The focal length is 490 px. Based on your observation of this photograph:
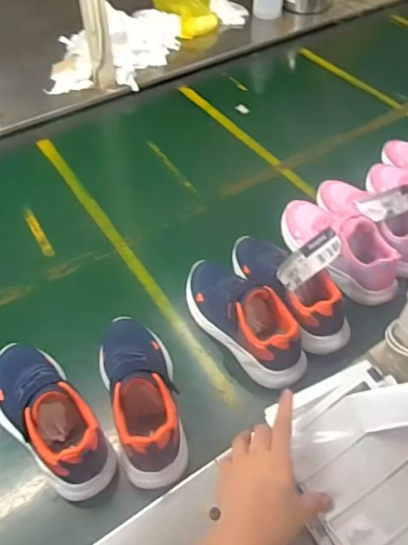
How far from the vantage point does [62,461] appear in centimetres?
51.5

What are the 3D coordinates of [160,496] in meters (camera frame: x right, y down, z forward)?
(-0.047, 0.240, 0.540)

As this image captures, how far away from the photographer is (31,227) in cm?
82.6

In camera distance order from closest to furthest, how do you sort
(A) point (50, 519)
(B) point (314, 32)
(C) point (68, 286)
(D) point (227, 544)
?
(D) point (227, 544), (A) point (50, 519), (C) point (68, 286), (B) point (314, 32)

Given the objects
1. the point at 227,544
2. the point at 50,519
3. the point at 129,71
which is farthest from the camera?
the point at 129,71

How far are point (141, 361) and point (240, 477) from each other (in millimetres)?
180

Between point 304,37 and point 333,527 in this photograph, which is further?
point 304,37

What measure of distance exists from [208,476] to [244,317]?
0.617 ft

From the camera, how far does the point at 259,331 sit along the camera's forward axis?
0.661 m

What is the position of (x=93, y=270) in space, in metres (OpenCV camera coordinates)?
(-0.177, -0.003, 0.772)

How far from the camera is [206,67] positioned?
3.801 feet

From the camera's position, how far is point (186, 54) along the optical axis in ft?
3.877

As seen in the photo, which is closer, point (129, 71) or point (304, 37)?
point (129, 71)

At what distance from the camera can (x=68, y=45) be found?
1138 mm

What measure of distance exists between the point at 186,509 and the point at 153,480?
0.155ft

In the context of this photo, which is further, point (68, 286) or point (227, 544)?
point (68, 286)

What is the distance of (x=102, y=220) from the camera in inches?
32.88

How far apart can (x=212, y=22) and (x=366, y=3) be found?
48.2 centimetres

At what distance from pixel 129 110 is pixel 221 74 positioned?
0.258 m

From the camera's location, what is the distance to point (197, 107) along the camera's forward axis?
107.3 cm

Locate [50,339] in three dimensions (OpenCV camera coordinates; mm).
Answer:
(-259, 111, 824)

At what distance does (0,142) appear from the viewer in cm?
96.3

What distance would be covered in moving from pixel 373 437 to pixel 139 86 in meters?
0.865
